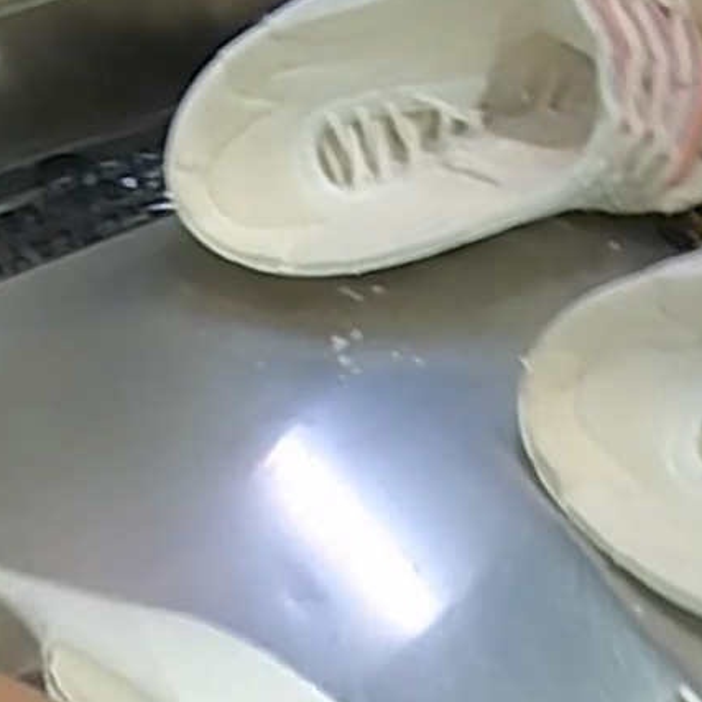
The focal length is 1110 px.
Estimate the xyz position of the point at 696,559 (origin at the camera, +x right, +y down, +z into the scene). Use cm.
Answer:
(14.6, 8.8, 46.0)

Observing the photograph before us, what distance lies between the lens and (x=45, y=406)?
56.3 cm

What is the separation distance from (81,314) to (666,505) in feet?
0.986

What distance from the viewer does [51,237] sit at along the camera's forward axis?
0.588m

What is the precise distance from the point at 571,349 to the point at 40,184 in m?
0.299

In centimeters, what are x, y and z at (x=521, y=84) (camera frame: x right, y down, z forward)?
(10.0, -15.5, 64.2)

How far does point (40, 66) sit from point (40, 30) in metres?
0.023

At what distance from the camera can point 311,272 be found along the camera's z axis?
1.791 ft

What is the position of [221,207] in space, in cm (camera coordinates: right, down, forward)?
(-6.5, -7.2, 56.4)

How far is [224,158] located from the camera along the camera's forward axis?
57.5 centimetres

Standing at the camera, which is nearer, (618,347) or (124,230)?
(618,347)

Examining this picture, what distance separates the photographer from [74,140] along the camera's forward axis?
0.623 metres

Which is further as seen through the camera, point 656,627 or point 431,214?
point 431,214

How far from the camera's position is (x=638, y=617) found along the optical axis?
465mm

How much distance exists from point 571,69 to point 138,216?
10.44 inches

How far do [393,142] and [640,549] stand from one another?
0.268 metres

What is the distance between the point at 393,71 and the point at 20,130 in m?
0.201

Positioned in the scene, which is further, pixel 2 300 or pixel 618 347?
pixel 2 300

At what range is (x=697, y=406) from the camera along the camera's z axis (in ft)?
1.618

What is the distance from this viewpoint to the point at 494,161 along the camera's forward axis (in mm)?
598

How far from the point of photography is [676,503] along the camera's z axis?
478 mm
